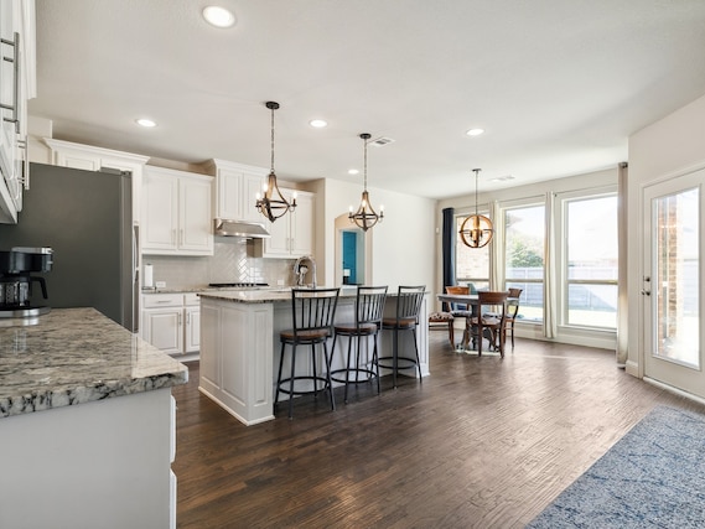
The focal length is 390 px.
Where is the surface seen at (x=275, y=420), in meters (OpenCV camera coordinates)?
(-0.58, 1.18, 2.98)

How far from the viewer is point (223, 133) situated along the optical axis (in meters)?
4.29

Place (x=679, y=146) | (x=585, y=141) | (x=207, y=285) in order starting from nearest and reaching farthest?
(x=679, y=146) → (x=585, y=141) → (x=207, y=285)

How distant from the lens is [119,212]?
110 inches

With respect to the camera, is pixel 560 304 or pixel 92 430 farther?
pixel 560 304

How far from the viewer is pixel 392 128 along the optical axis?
13.7 feet

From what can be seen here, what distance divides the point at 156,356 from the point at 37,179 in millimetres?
2303

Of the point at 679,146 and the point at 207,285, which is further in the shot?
the point at 207,285

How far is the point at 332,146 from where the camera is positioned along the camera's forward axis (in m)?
4.75

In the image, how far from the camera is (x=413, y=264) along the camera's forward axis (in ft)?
25.3

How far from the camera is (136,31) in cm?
248

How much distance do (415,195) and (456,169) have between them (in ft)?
6.28

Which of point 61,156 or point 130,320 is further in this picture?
point 61,156

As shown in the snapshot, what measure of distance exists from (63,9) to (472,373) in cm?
459

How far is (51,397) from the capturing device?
0.71 metres

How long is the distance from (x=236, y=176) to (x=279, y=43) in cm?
306

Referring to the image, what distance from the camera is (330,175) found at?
6179 mm

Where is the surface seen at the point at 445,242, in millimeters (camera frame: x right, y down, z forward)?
(1825, -440, 7765)

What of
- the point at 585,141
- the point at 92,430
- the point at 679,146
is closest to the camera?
the point at 92,430

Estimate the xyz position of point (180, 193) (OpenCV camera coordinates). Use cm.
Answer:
(-223, -92, 507)

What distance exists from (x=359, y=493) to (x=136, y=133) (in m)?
4.20

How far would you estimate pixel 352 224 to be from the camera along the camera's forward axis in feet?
20.8

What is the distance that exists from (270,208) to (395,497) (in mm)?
2681
